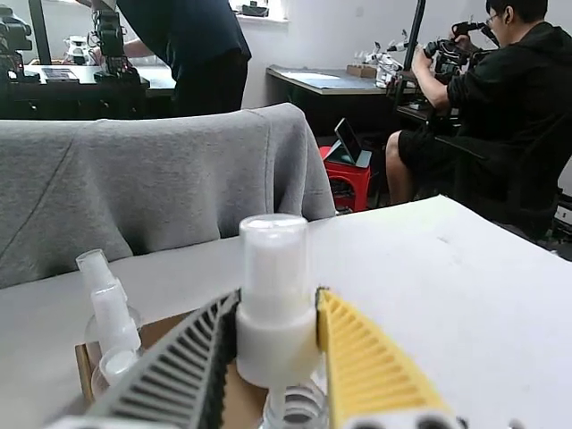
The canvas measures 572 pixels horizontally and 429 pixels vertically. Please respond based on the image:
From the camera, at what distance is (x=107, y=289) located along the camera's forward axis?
0.268 meters

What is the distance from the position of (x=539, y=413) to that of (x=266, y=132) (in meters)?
0.427

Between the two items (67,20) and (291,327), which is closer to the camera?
(291,327)

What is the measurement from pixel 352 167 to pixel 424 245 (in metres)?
1.338

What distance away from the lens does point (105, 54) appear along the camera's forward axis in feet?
3.368

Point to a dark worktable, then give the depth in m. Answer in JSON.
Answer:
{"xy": [335, 85], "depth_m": 2.233}

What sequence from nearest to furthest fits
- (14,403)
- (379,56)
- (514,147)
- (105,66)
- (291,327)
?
(291,327), (14,403), (105,66), (514,147), (379,56)

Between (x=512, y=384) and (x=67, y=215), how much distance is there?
0.517 meters

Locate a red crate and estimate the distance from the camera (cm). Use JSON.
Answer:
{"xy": [347, 186], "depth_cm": 207.3}

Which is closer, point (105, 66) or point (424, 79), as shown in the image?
point (105, 66)

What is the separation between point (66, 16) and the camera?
1.839m

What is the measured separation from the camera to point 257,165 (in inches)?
22.71

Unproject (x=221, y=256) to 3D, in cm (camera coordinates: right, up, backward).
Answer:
(-9.4, -5.8, -57.0)

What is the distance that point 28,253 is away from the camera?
49.2 centimetres

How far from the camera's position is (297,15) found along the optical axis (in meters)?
2.471

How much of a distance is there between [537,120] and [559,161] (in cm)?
17.4

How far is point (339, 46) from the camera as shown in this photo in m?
2.688

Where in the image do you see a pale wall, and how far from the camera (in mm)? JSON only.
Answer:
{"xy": [331, 31], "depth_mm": 2620}

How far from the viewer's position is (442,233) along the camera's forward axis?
671 millimetres

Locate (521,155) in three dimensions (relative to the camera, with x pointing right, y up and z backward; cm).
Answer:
(87.3, 22.8, -151.4)
